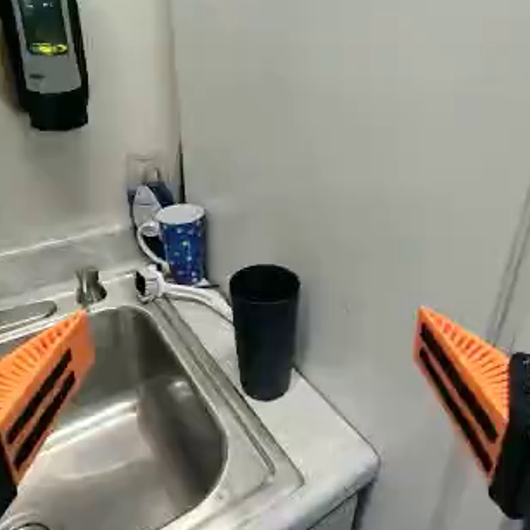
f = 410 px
Q: Which is physically smaller: the tall black cup, or the soap dispenser?
[A] the tall black cup
[B] the soap dispenser
A: A
Q: Which way across the photo must the soap dispenser be dragged so that it reaches the blue patterned mug? Pick right or left.
[A] right
[B] left
A: A
Q: Would a person carrying the soap dispenser over to the tall black cup have to move it toward the right or the left side of the photo?
[A] left
[B] right
A: B
